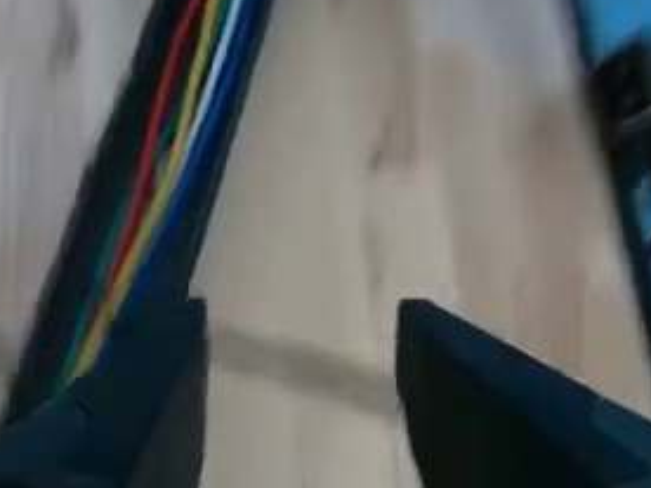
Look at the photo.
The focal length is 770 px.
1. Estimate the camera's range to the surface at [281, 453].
32.4 centimeters
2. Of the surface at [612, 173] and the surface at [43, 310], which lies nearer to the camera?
The surface at [43, 310]
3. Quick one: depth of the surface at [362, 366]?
34.7 centimeters
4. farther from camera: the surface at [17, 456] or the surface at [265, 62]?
The surface at [265, 62]
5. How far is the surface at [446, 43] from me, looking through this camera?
42.0 centimeters
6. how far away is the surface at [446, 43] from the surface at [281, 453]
23.4 centimeters
